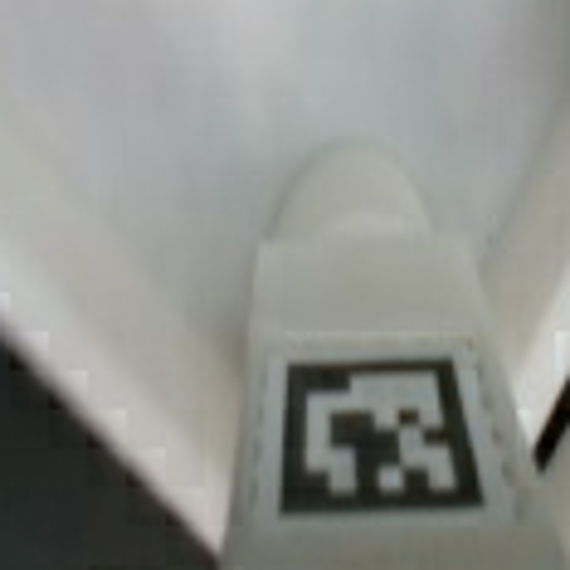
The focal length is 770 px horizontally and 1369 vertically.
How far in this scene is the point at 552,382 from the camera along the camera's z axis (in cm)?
12.0

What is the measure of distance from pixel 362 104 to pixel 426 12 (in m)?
0.015

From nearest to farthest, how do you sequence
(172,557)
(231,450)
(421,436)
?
(421,436) → (231,450) → (172,557)

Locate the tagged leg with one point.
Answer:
[382, 440]

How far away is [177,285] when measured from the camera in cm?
14.5

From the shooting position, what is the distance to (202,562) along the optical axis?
6.19 inches

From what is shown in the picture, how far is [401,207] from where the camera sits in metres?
0.133

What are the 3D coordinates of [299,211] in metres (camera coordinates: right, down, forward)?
(0.003, -0.007, 0.135)

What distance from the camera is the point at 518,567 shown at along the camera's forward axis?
0.066 meters

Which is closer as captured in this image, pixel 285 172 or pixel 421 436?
pixel 421 436

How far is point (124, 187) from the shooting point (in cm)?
14.2

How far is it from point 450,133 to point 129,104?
0.059 metres

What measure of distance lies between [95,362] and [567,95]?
8.7cm

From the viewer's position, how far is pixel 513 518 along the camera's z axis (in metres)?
0.070

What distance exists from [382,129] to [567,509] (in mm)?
56

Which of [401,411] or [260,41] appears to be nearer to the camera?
[401,411]

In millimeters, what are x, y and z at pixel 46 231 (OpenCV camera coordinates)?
(-37, -5, 123)

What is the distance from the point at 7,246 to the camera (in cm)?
11.5
